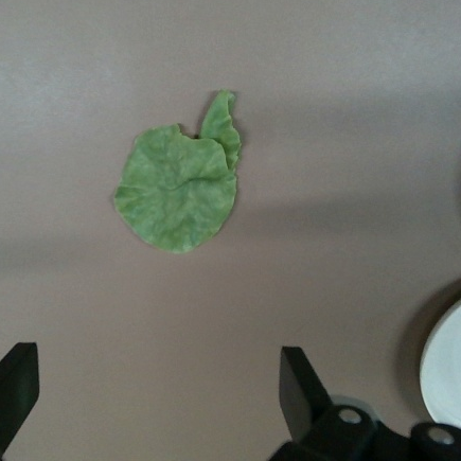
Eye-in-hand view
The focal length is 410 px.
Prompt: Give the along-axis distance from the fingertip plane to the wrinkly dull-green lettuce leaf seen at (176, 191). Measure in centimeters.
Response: 21.2 centimeters

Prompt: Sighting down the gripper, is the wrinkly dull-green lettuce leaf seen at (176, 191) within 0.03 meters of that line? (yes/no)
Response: no

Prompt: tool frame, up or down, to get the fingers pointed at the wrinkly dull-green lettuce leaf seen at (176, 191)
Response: up

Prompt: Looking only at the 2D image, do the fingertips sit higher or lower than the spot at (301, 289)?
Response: lower

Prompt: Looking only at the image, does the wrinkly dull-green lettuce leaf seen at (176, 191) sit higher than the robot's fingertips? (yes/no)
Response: yes

